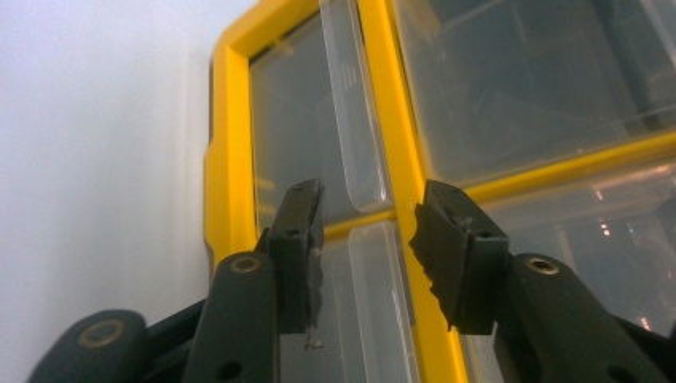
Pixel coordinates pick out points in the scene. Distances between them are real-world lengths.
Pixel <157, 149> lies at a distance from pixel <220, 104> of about forty-four millimetres.
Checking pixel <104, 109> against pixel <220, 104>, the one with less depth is pixel <104, 109>.
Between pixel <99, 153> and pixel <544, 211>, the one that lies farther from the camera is pixel <99, 153>.
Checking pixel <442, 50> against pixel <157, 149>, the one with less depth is pixel <442, 50>.
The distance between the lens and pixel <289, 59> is one hundred ninety millimetres.
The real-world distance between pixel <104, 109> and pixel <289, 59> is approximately ninety-four millimetres.
